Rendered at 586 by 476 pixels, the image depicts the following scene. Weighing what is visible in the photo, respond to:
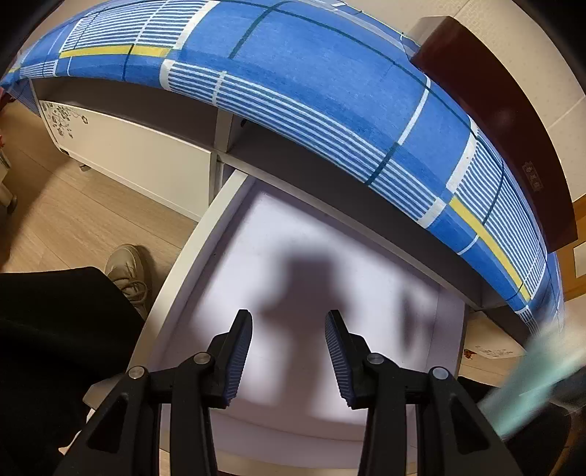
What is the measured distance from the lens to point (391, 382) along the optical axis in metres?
0.063

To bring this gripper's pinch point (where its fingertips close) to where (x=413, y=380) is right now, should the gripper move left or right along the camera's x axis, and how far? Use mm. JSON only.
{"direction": "right", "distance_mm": 47}

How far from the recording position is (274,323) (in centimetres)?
27.1

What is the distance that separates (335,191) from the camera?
0.251m

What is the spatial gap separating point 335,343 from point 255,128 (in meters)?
0.251

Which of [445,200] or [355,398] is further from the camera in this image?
[445,200]

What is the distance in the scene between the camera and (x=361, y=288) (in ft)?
1.075

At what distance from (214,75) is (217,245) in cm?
21.8

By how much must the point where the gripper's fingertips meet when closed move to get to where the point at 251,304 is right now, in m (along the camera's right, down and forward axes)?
(-0.047, 0.027, 0.139)

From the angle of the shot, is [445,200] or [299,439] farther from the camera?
[299,439]

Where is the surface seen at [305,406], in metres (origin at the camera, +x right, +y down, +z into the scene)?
(0.020, 0.200, 0.246)

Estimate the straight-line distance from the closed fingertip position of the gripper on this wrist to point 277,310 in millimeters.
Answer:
153

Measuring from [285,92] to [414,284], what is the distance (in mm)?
388

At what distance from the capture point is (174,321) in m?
0.216

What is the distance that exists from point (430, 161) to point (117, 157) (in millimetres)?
390

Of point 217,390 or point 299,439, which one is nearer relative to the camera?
point 217,390

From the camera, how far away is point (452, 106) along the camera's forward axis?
0.084 meters

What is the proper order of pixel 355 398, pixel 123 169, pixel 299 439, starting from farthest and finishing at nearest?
pixel 123 169 > pixel 299 439 > pixel 355 398

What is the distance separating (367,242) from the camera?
0.358 metres

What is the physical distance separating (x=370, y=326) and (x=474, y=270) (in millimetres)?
227

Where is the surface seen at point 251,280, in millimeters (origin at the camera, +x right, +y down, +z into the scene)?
(-48, 33, 279)

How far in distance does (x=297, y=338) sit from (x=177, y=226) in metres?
0.324

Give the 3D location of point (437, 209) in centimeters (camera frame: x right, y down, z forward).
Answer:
(8.4, -2.5, 10.6)

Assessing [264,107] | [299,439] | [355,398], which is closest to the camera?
[355,398]

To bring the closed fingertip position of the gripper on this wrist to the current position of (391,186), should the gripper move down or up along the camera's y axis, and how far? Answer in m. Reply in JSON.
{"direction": "up", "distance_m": 0.070}

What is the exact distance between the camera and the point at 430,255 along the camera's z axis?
0.888ft

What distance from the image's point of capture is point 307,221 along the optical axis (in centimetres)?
33.2
